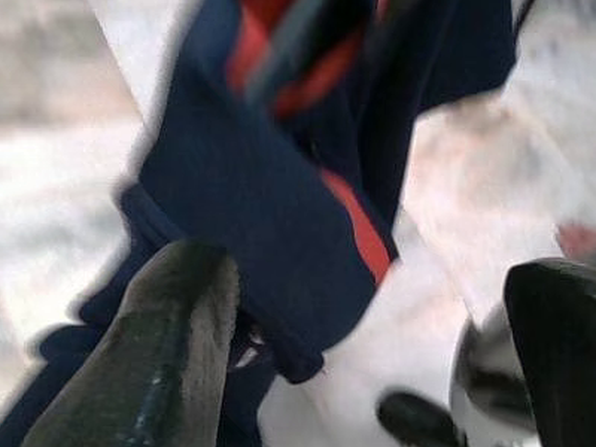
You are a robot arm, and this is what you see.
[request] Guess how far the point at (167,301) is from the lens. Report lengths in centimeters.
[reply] About 7.1 cm.
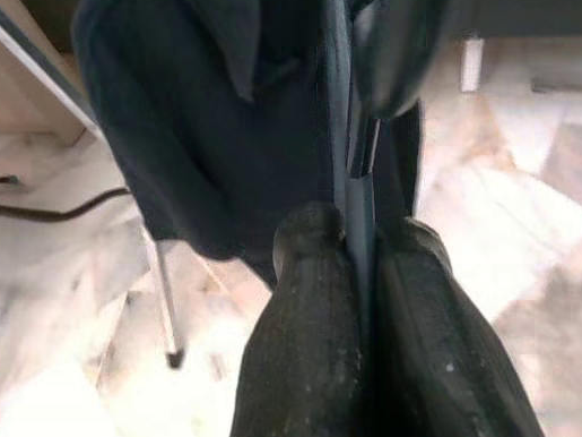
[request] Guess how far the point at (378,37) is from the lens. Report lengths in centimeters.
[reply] About 6.2 cm.
